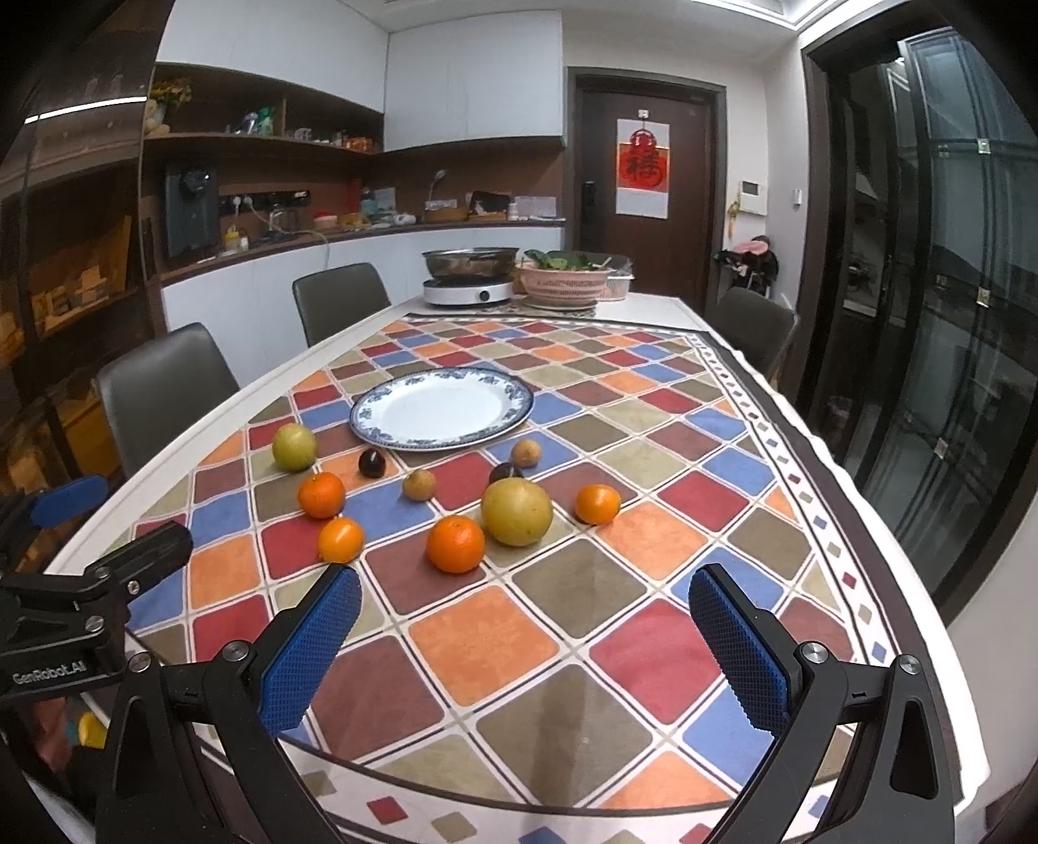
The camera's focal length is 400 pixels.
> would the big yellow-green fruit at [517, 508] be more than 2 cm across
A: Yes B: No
A
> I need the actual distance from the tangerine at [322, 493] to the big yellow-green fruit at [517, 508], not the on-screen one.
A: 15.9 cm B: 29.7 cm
A
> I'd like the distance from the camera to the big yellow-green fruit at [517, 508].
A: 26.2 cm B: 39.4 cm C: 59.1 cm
A
